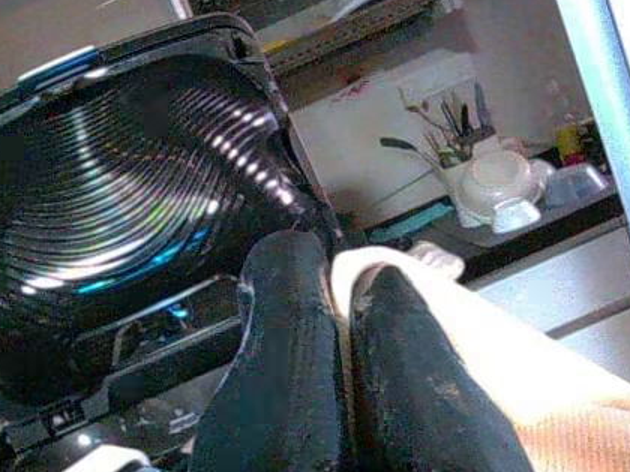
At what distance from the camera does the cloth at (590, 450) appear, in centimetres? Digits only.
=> 8.5
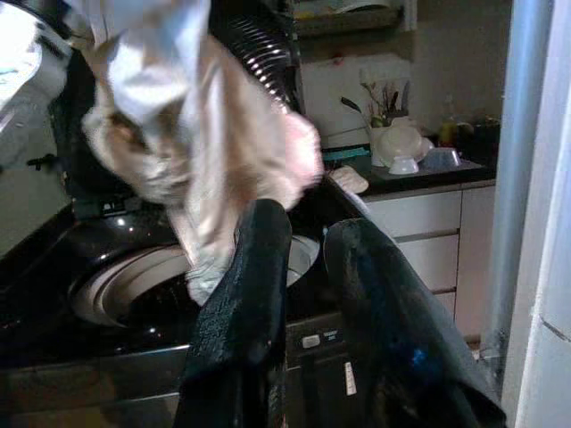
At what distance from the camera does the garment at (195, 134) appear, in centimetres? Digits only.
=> 37.5
